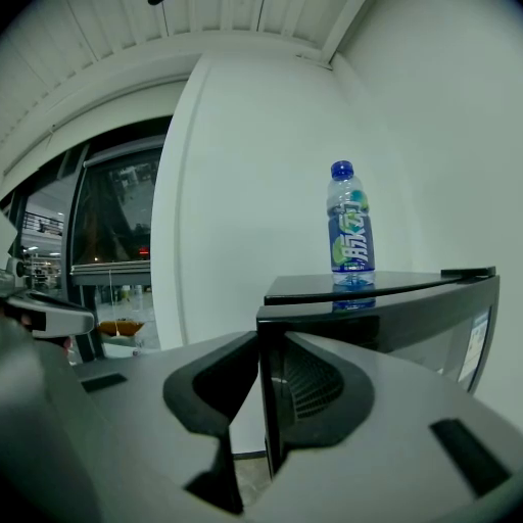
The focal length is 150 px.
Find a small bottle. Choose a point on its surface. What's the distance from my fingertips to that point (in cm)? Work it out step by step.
Where the fingertips would meet: at (265, 330), depth: about 10.7 cm
Small bottle: at (350, 235), depth: about 21.0 cm
Ahead = object depth - fingertip depth = 21.0 - 10.7 = 10.3 cm
Right of the fingertips: about 11.7 cm
Down from the fingertips: about -8.6 cm
Distance = sqrt(ahead^2 + right^2 + down^2) = sqrt(10.3^2 + 11.7^2 + (-8.6)^2) = 17.8 cm
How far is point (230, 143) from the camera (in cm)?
53.7
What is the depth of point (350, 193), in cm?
21.2
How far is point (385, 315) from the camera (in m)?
0.114
